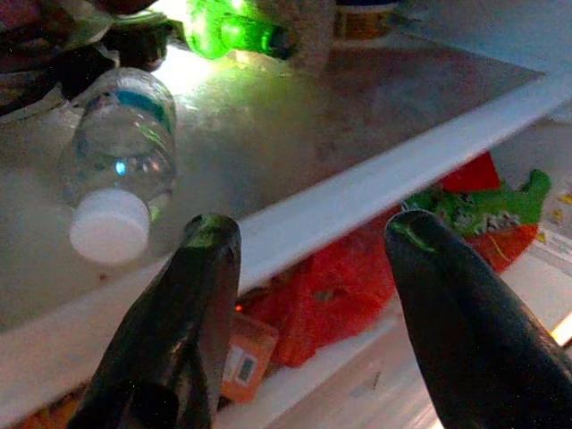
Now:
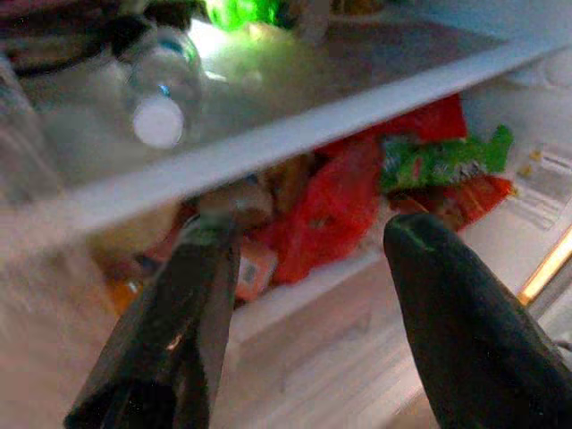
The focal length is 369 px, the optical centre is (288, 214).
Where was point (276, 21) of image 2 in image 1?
[270, 51]
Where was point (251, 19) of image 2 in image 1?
[238, 46]
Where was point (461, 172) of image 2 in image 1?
[489, 224]
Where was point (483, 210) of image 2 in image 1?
[508, 257]
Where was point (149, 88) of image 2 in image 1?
[99, 168]
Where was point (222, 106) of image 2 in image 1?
[205, 173]
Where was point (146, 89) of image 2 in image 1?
[94, 172]
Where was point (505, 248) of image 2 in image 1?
[528, 296]
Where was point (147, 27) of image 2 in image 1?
[107, 63]
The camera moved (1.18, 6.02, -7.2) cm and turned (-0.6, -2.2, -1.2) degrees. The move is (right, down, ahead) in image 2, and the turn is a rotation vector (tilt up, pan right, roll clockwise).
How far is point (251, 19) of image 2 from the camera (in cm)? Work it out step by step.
In image 1: (238, 46)
Lens distortion: small
Without the rotation = (238, 46) rotated by (0.6, 2.2, 1.2) degrees = (256, 41)
Shift in y = 41 - 19 = 22 px
Pixels from centre = 41 - 214 = -173 px
Depth = (focal length * move down - pixels from centre * move ahead) / shift = (369 * 6.02 - (-173) * (-7.2)) / 22 = (2221.38 - 1245.6) / 22 = 975.78 / 22 = 44.4 cm
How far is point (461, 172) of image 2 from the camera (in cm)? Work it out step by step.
In image 1: (489, 224)
Lens distortion: small
Without the rotation = (489, 224) rotated by (0.6, 2.2, 1.2) degrees = (507, 225)
Shift in y = 225 - 172 = 53 px
Pixels from centre = 225 - 214 = 11 px
Depth = (focal length * move down - pixels from centre * move ahead) / shift = (369 * 6.02 - 11 * (-7.2)) / 53 = (2221.38 - (-79.2)) / 53 = 2300.58 / 53 = 43.4 cm
